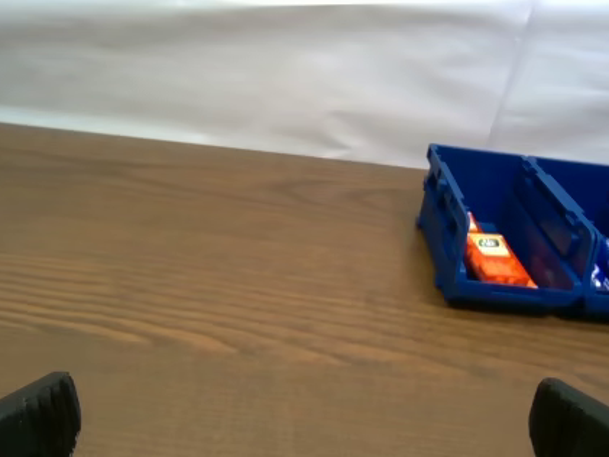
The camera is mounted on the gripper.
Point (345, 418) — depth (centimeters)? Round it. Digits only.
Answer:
28
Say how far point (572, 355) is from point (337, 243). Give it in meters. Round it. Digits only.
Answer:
0.21
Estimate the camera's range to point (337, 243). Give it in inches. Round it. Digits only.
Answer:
18
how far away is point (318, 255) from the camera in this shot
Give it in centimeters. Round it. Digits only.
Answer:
43
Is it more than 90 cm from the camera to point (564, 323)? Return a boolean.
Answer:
False
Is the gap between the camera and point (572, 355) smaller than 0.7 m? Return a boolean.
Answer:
True
